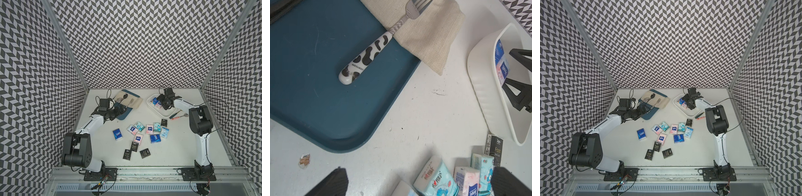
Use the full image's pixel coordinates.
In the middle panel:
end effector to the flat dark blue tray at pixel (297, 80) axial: 3 in
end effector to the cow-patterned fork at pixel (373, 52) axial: 5 in
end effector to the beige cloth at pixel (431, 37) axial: 7 in
